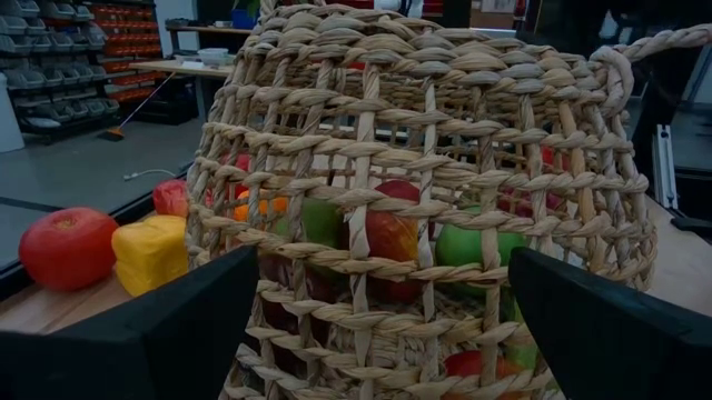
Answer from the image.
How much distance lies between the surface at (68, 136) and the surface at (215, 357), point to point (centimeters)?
Approx. 457.3 centimeters.
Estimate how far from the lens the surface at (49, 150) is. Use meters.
Approx. 3.232 meters.
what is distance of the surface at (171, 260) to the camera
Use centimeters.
Approx. 31.8 centimeters.
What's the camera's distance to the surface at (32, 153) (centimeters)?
Approx. 313.1 centimeters.
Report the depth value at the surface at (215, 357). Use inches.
Approx. 3.1 inches.
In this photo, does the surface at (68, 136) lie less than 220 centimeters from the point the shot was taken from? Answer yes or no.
No.
